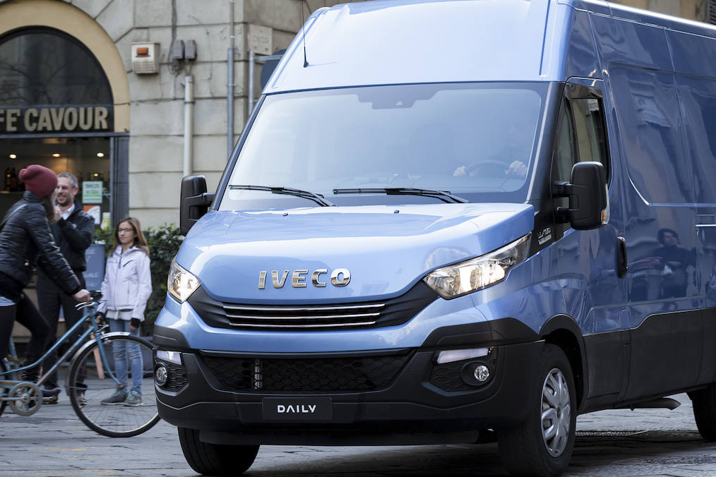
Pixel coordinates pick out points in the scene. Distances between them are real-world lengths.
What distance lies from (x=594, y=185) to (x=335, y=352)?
1612mm

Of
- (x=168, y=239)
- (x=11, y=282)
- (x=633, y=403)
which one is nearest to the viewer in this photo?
(x=633, y=403)

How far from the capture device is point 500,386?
7.91 m

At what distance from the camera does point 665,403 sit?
10.4 meters

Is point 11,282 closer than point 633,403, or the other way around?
point 633,403

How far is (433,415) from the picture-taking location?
785 cm

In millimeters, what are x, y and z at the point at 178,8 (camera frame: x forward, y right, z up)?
(18808, -1991, 2547)

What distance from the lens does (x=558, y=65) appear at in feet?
29.2

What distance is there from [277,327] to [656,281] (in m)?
2.76

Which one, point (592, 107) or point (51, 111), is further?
point (51, 111)

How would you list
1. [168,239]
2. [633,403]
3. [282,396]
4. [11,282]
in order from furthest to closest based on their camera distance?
[168,239] → [11,282] → [633,403] → [282,396]

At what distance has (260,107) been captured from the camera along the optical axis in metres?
9.49

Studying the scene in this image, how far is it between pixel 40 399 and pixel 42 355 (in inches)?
22.8

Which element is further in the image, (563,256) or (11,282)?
(11,282)

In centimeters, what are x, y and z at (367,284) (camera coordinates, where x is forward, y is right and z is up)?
(781, 4, -21)

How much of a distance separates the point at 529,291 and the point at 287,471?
2024 mm

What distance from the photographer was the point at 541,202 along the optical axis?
840cm

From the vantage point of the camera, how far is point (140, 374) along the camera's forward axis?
1144 cm

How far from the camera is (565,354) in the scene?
8.68 meters

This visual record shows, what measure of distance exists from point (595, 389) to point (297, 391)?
184cm

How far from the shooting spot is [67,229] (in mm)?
14004

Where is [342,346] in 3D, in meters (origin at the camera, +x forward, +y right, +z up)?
(7.79, -0.07, -0.50)

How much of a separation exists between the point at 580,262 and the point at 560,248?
0.28 metres
